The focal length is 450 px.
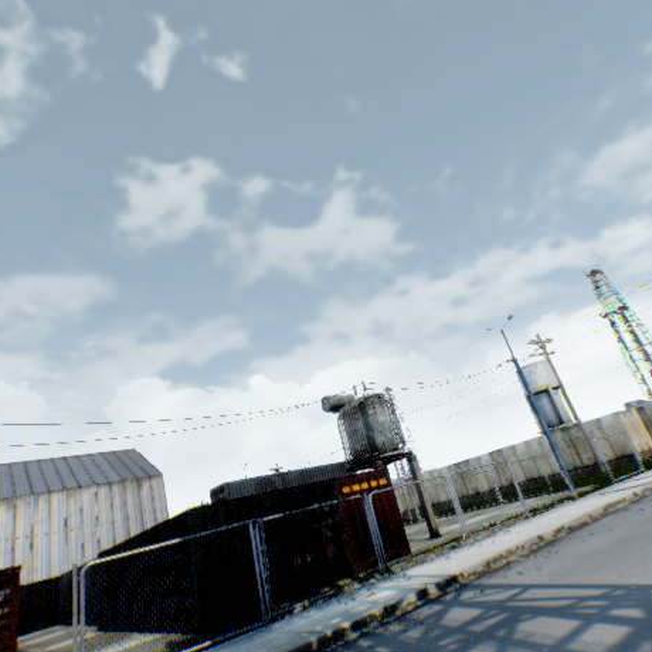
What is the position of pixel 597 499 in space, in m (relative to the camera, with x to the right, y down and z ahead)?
(10.40, 6.62, 17.69)

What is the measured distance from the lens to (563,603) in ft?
23.3

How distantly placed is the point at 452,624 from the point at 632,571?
3.11 metres

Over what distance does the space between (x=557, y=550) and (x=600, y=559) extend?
217 centimetres

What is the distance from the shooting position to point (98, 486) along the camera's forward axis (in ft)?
170

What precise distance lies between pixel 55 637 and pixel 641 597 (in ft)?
88.2

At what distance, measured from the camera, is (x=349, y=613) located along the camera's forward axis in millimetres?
9665

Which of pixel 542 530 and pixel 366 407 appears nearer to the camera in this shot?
pixel 542 530

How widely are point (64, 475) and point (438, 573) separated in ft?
181

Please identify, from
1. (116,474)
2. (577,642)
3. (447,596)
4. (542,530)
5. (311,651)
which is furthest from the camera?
(116,474)

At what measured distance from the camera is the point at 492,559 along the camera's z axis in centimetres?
1164

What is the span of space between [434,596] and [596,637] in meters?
5.10

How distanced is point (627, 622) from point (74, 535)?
54295 mm

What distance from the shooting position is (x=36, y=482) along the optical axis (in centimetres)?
5169

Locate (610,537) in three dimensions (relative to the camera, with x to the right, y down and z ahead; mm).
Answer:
(6722, 4987, 10980)

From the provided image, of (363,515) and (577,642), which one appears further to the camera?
(363,515)

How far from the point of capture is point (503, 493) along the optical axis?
36.2m

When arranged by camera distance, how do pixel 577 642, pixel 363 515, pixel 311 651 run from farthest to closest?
pixel 363 515 → pixel 311 651 → pixel 577 642

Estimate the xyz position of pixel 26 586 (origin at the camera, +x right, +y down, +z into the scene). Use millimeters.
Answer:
(-20961, 18159, 33552)

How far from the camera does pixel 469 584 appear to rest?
10206 mm

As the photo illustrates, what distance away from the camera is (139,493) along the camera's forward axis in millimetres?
53565

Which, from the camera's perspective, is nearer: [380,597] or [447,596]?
[447,596]

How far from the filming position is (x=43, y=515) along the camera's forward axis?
157ft
